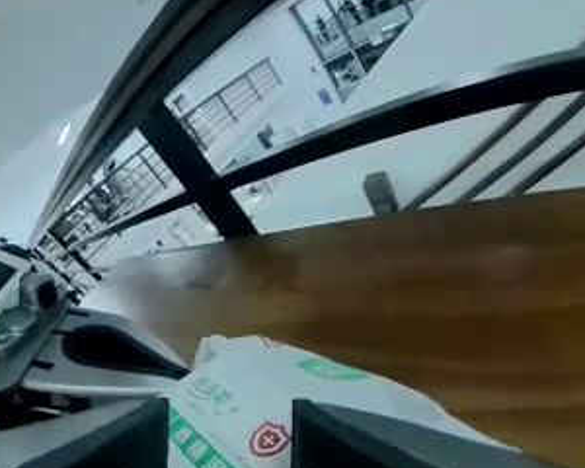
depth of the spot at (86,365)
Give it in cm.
Around 14.8 cm.
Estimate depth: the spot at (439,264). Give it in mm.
It's 207 mm away.
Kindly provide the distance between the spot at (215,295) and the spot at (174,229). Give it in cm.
It comes to 492.5 cm.
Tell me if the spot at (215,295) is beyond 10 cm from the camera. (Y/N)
Y.
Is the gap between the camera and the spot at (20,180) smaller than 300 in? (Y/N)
Y.
